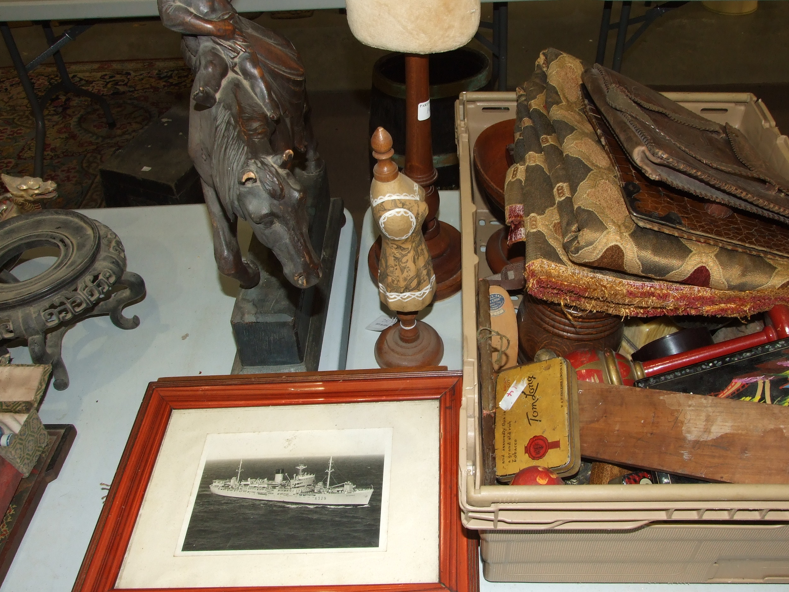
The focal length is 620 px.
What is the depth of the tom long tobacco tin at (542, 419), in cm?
85.0
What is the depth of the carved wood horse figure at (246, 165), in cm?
81.4
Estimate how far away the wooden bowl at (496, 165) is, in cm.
123.6
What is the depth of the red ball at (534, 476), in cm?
77.0
